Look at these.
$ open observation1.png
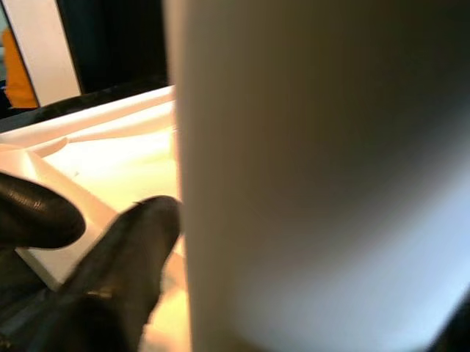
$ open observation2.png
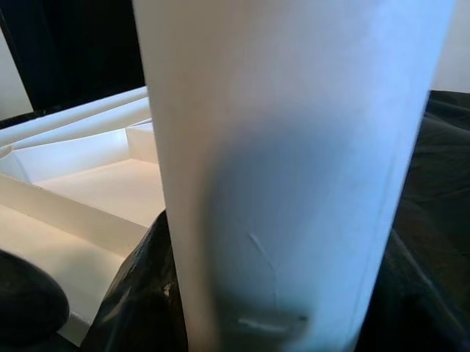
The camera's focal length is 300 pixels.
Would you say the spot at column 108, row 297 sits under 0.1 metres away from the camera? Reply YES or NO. YES.
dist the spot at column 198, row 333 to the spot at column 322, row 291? Around 0.03 metres.
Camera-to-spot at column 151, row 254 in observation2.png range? Around 0.06 metres.
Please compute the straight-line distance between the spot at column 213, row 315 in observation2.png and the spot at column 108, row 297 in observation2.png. Around 0.02 metres.
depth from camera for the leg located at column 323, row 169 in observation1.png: Around 0.04 metres.
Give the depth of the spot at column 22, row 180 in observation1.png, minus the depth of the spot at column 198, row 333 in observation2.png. 0.03 metres.
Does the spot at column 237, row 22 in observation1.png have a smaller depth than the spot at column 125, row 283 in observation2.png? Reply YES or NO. YES.
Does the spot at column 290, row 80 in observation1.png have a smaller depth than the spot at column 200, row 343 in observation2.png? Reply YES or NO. YES.
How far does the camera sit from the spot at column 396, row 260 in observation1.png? Around 0.05 metres.
